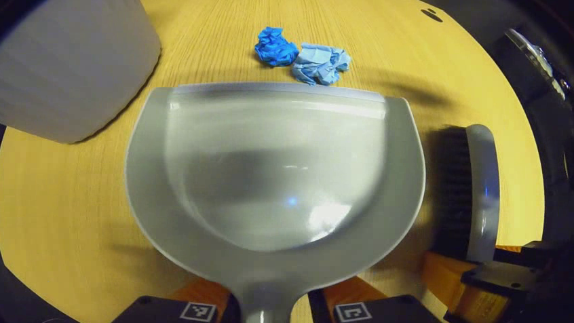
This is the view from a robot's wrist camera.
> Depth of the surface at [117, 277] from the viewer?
126 millimeters
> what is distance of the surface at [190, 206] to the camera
133 millimeters
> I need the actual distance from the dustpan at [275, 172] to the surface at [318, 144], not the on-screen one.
37 millimeters
